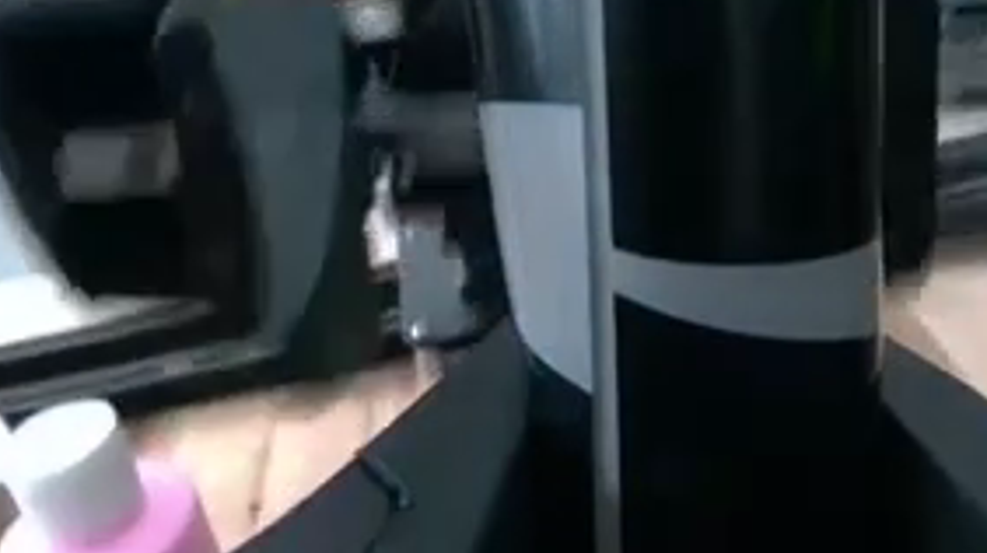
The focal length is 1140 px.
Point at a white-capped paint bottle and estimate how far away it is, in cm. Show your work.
Location: (673, 155)
Endpoints: (488, 164), (880, 164)
Span in pixels = 880 − 488 = 392 px
Real span ≈ 2.9 cm
Distance = focal length × real span / span in pixels = 1140 × 2.9 / 392 = 8.4 cm
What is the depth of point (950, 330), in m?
0.526
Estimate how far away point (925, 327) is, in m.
0.533
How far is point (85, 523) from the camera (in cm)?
26.8
